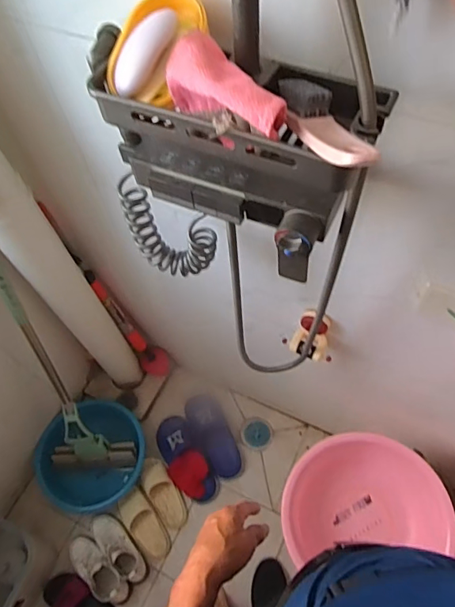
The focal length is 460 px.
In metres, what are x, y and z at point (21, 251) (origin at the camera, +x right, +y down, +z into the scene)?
(-0.424, -0.107, 0.939)

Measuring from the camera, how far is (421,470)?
41.84 inches

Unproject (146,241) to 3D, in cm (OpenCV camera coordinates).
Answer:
(-13.1, -10.1, 73.8)

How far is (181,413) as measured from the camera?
5.279ft

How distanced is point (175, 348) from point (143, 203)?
3.376 ft

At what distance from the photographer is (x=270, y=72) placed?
44.4 centimetres

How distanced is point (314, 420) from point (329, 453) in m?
0.433

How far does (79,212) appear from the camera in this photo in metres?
1.141

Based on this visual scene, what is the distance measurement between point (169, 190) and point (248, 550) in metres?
0.466

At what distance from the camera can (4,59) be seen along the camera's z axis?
0.803 m

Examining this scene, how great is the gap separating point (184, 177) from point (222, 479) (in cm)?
120.4

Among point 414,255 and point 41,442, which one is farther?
point 41,442

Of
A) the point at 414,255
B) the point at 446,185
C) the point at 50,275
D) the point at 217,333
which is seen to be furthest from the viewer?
the point at 217,333

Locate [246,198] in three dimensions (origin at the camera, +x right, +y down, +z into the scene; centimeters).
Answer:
(2.1, -11.8, 51.5)

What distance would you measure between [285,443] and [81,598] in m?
0.770

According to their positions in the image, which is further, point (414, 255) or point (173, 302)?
point (173, 302)

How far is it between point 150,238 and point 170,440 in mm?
957

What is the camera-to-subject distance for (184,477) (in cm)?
148.2

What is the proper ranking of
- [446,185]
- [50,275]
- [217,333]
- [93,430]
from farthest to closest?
[217,333], [93,430], [50,275], [446,185]

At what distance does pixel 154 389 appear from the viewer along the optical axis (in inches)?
66.05

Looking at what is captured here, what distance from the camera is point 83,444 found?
145.4 centimetres

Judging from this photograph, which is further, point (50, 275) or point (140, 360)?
point (140, 360)

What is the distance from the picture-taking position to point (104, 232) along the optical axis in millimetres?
1228
